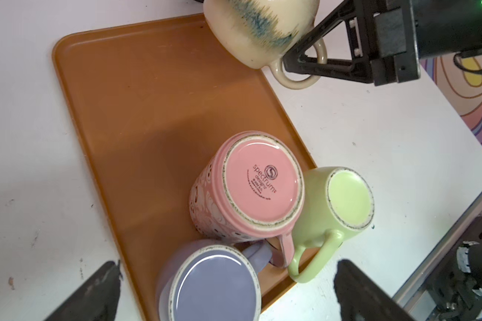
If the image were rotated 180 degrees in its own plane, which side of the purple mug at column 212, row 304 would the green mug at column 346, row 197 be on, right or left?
Left
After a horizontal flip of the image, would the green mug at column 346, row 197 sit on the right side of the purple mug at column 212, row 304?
No
